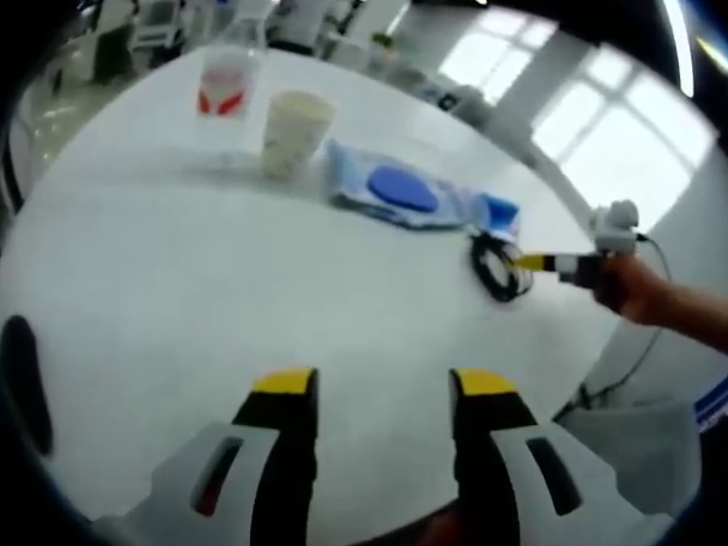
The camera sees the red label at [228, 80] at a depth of 141 millimetres.
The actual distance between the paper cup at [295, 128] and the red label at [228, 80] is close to 80 millimetres.
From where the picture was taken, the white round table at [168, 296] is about 134 millimetres away.
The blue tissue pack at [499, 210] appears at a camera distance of 395 millimetres.
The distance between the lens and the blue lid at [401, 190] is 309 millimetres.
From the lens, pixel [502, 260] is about 347 millimetres away.
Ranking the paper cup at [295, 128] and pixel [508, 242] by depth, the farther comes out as pixel [508, 242].
